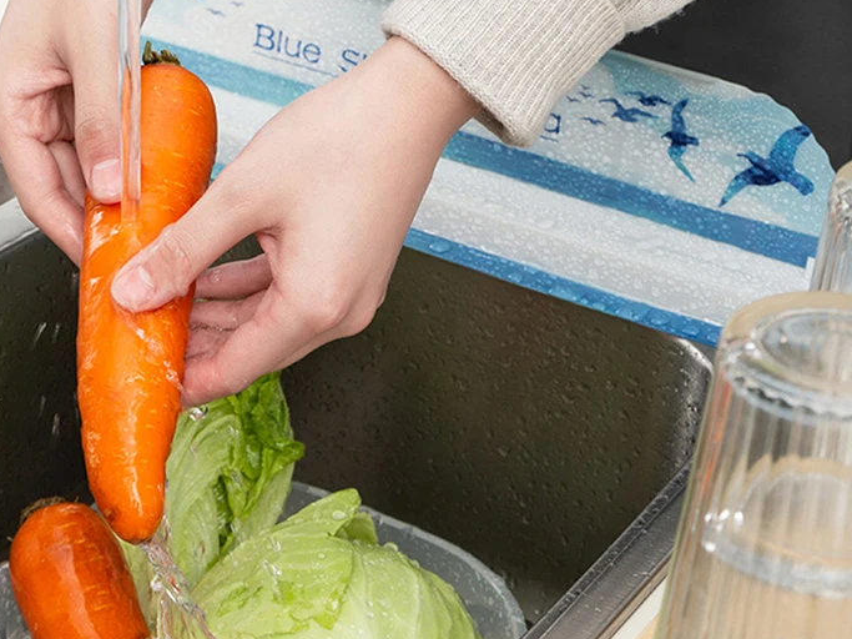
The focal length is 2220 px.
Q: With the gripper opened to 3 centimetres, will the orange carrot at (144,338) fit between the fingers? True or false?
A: false
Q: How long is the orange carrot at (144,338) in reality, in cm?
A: 19.7
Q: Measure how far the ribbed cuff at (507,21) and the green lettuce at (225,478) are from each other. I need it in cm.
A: 26.9
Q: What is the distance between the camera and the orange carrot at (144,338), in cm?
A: 91.8
